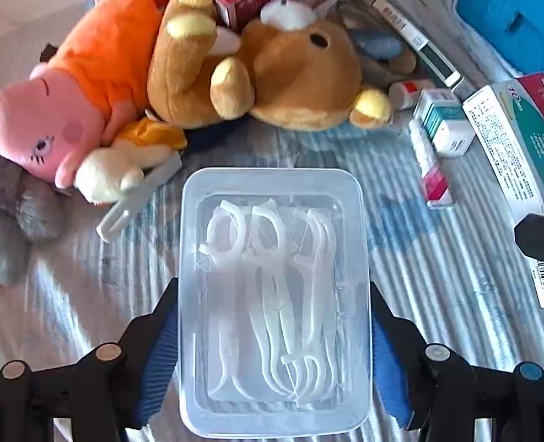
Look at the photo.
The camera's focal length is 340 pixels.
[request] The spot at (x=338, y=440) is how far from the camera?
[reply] 186 mm
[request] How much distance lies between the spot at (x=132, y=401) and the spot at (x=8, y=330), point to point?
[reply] 240 mm
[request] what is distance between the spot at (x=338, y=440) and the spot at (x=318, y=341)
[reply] 133 mm
